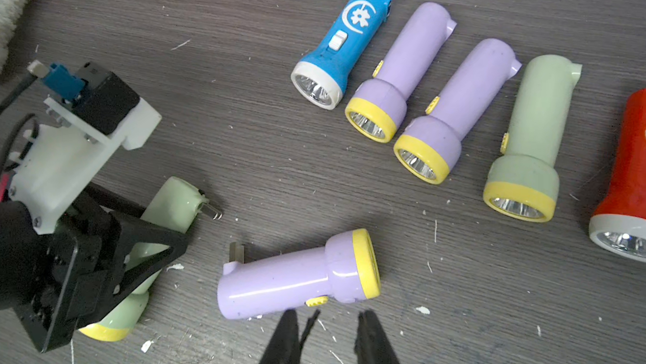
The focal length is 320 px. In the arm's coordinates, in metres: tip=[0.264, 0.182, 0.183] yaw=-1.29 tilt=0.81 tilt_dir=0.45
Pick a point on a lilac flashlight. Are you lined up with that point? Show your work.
Lilac flashlight: at (277, 283)
Where the gripper would land if it went straight down: (372, 289)
Error right in the picture ~ -0.068 m
Error up in the picture ~ 0.002 m
Picture right, in the arm's axes = (cos(yaw), sin(yaw)) = (cos(-1.29), sin(-1.29)) = (0.277, -0.961)
Picture up, in the arm's axes = (-sin(yaw), cos(yaw)) = (0.961, 0.277)
Move = error right * picture right + error up * picture up = -0.068 * (0.277, -0.961) + 0.002 * (0.961, 0.277) = (-0.017, 0.066) m
Target = tip + move = (0.264, 0.182) + (-0.017, 0.066) = (0.247, 0.248) m
Distance to move = sqrt((-0.017)**2 + 0.066**2) = 0.068 m
Lined up (within 0.02 m)? 0.068 >= 0.02, so no
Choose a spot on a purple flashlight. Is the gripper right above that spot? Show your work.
Purple flashlight: at (376, 108)
Where the gripper would land if it went straight down: (372, 289)
Error right in the picture ~ 0.007 m
Error up in the picture ~ 0.120 m
Picture right, in the arm's axes = (cos(yaw), sin(yaw)) = (cos(-1.29), sin(-1.29)) = (0.277, -0.961)
Picture up, in the arm's axes = (-sin(yaw), cos(yaw)) = (0.961, 0.277)
Move = error right * picture right + error up * picture up = 0.007 * (0.277, -0.961) + 0.120 * (0.961, 0.277) = (0.117, 0.027) m
Target = tip + move = (0.264, 0.182) + (0.117, 0.027) = (0.381, 0.209) m
Distance to move = sqrt(0.117**2 + 0.027**2) = 0.120 m
Lined up (within 0.02 m)? 0.120 >= 0.02, so no
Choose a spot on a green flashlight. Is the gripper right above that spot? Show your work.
Green flashlight: at (522, 182)
Where the gripper would land if it went straight down: (372, 289)
Error right in the picture ~ 0.105 m
Error up in the picture ~ 0.064 m
Picture right, in the arm's axes = (cos(yaw), sin(yaw)) = (cos(-1.29), sin(-1.29)) = (0.277, -0.961)
Picture up, in the arm's axes = (-sin(yaw), cos(yaw)) = (0.961, 0.277)
Move = error right * picture right + error up * picture up = 0.105 * (0.277, -0.961) + 0.064 * (0.961, 0.277) = (0.091, -0.083) m
Target = tip + move = (0.264, 0.182) + (0.091, -0.083) = (0.355, 0.099) m
Distance to move = sqrt(0.091**2 + (-0.083)**2) = 0.123 m
Lined up (within 0.02 m)? 0.123 >= 0.02, so no
